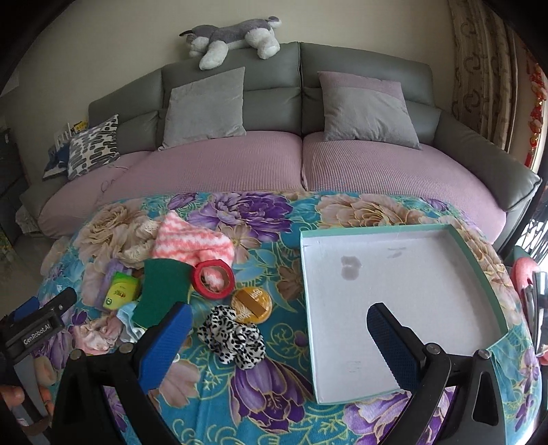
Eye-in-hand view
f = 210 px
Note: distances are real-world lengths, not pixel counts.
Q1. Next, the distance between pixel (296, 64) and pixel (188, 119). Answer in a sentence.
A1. My estimate is 606mm.

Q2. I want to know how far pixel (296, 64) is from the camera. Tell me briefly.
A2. Close to 778mm.

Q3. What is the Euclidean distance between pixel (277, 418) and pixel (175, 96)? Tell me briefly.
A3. Looks like 1188mm.

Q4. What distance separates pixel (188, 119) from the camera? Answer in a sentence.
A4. The camera is 734mm from pixel (188, 119).

